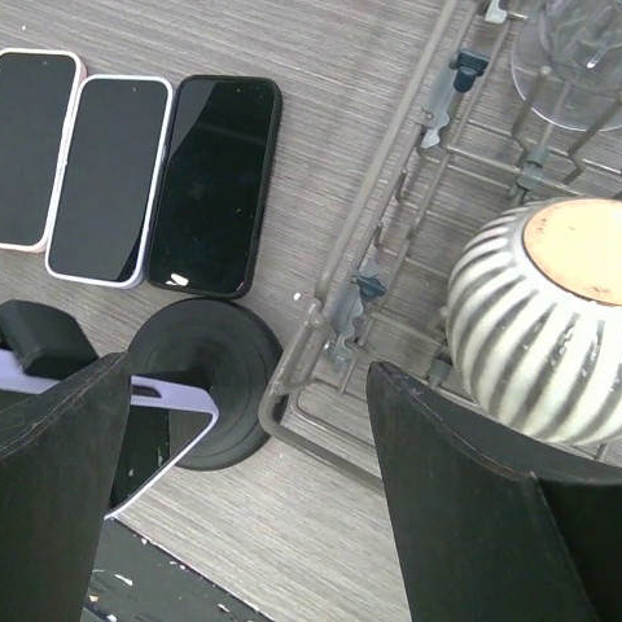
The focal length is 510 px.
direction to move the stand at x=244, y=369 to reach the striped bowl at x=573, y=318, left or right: right
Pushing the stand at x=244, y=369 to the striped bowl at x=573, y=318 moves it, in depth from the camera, closer
